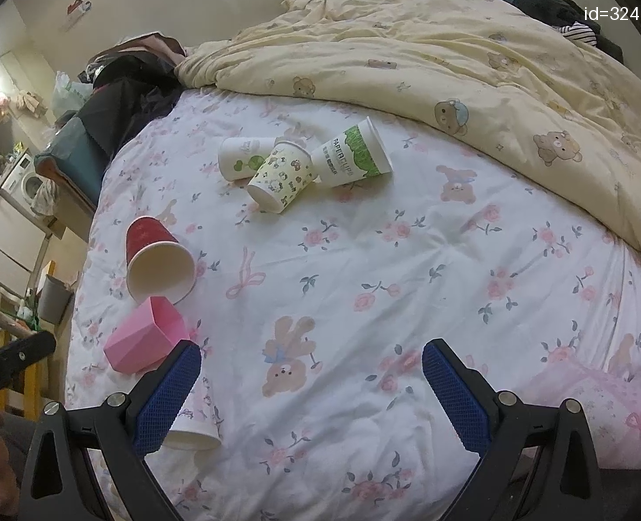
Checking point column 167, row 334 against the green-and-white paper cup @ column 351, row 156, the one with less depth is point column 167, row 334.
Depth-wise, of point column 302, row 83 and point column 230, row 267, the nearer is point column 230, row 267.
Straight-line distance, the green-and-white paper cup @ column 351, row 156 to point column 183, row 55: 1.21 m.
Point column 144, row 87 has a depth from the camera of 0.76 m.
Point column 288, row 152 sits 0.30 m from the camera.
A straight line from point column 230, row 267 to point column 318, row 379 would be 0.17 m long.
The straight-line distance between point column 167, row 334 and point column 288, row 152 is 0.24 m.
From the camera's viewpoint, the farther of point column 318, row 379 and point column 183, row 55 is point column 183, row 55.
